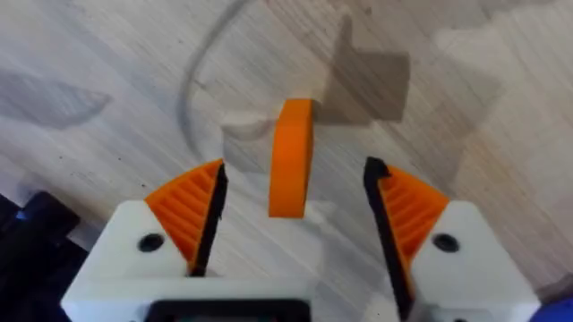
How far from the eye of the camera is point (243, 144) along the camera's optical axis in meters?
0.261

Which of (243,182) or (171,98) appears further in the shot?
(243,182)

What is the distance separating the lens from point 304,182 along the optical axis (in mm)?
179

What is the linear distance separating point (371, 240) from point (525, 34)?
0.189m

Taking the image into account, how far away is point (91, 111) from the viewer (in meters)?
0.263

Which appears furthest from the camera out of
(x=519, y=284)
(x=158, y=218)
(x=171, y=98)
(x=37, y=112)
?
(x=37, y=112)

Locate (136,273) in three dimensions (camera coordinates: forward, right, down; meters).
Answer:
(0.128, -0.060, 0.046)

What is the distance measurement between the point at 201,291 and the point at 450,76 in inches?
7.78

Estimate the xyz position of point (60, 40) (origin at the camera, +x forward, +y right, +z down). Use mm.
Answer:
(238, -168, -85)

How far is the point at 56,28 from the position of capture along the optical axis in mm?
234

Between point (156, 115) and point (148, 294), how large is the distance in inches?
6.78

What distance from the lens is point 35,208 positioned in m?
0.307

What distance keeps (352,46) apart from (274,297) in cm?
16.5

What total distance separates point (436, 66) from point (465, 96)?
29 millimetres

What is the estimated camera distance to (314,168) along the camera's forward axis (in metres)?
0.263

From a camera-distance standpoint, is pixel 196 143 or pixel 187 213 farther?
pixel 196 143

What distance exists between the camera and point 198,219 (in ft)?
0.551

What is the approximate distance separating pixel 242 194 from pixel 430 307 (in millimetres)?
191

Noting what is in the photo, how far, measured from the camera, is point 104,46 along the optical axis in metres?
0.237

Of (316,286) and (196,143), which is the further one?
(316,286)

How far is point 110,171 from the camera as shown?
29.0 centimetres

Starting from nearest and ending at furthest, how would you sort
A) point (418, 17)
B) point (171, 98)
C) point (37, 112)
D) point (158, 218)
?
point (158, 218), point (418, 17), point (171, 98), point (37, 112)

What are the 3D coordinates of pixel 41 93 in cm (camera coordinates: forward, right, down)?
(26.2, -19.9, -5.0)
